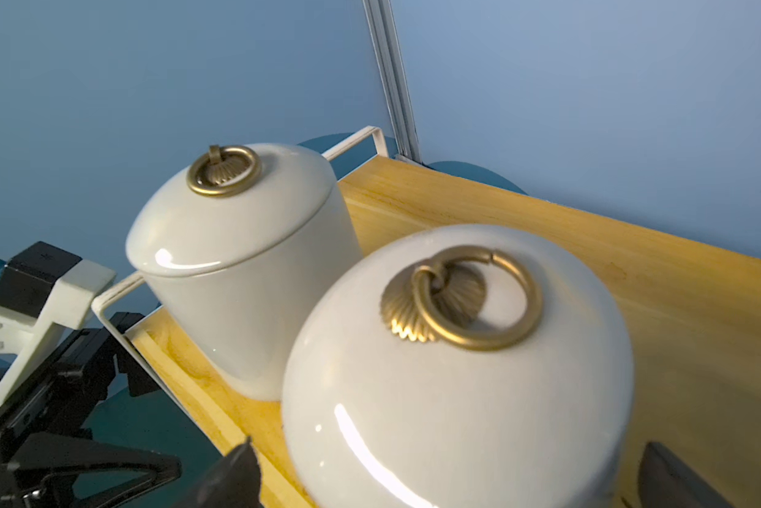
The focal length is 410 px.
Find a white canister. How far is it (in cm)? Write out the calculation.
Pixel: (460, 391)
Edge pixels: (285, 384), (618, 460)
Apparent size = √((618 - 285)² + (460 - 384)²) = 342 px
True size ≈ 6.5 cm
Depth = focal length · true size / apparent size = 410 · 6.5 / 342 = 7.8 cm
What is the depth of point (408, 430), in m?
0.071
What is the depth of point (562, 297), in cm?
8.3
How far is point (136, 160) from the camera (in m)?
0.585
